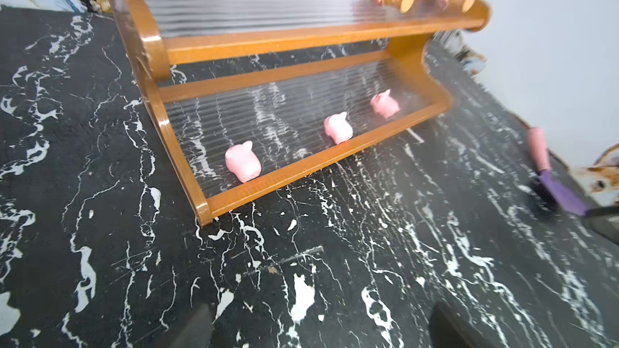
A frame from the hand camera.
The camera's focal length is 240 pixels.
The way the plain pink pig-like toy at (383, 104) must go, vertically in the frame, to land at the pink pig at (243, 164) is down.
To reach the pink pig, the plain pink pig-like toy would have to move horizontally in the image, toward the left.
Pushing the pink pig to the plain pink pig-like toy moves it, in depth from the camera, farther
